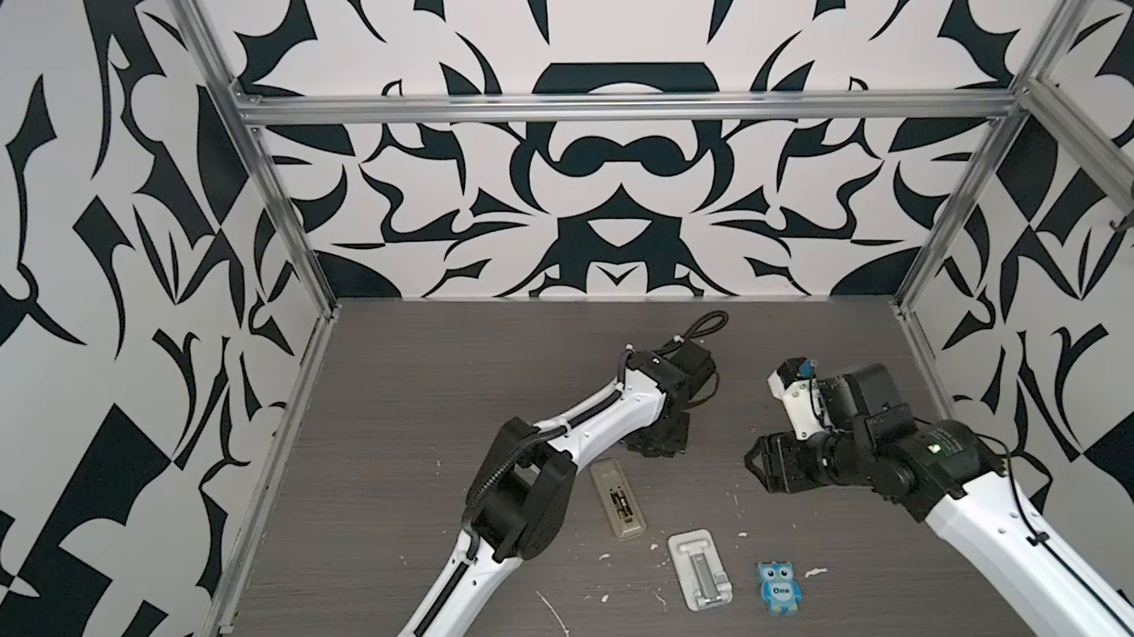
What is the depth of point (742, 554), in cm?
90.2
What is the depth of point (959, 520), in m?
0.490
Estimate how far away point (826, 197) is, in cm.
110.5
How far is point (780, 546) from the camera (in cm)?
90.2
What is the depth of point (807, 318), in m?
1.271
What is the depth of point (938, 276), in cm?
118.2
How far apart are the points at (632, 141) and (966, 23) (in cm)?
50.3
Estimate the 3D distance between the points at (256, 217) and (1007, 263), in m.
1.250
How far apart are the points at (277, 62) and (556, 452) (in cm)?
74.7
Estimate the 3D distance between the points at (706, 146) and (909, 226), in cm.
43.2
